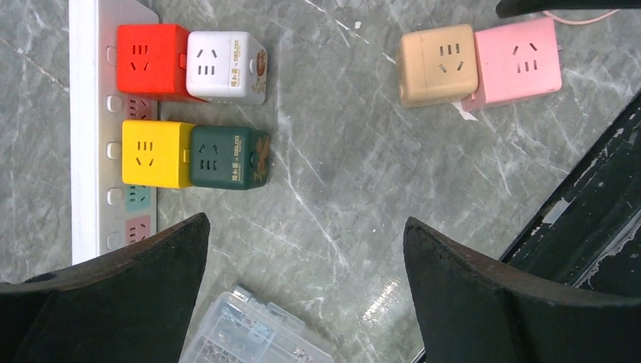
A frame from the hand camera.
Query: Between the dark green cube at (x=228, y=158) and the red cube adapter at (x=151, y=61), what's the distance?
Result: Just about 108 millimeters.
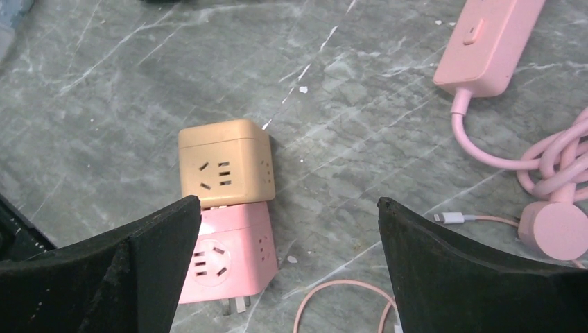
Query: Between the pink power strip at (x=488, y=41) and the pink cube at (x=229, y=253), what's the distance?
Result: Just about 217 millimeters.
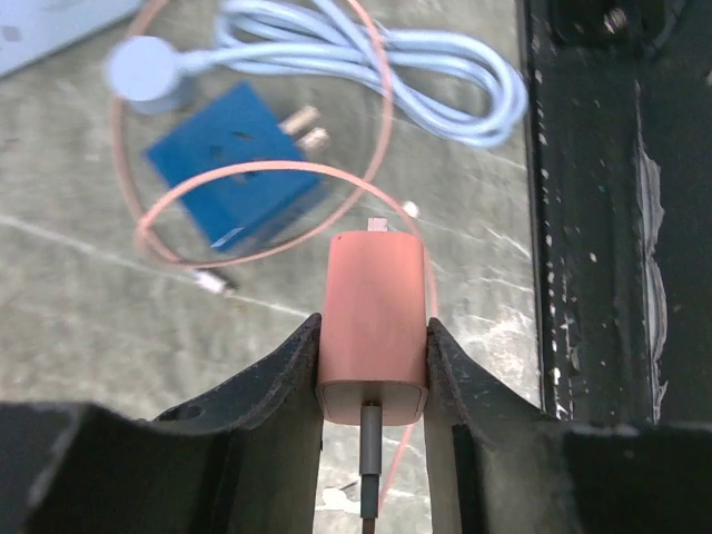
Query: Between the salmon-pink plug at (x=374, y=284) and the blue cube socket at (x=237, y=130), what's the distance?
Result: Just about 136 millimeters.
